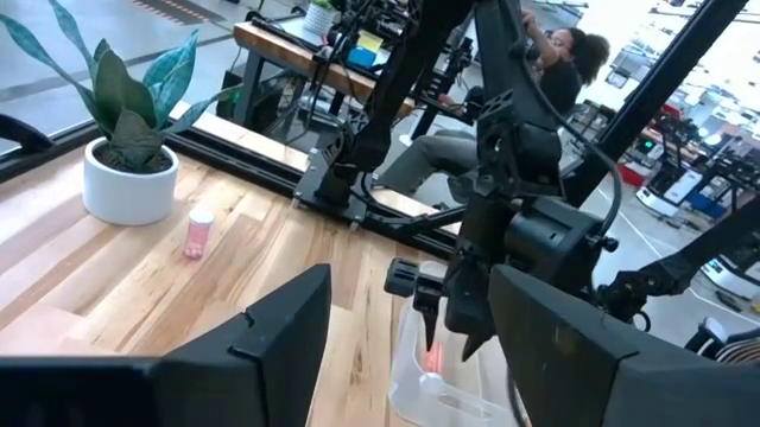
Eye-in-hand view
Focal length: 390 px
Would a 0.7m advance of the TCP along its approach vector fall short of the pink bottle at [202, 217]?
no
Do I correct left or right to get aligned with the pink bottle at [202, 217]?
The answer is left.
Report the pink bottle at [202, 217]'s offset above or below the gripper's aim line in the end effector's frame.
It's 0.100m down.
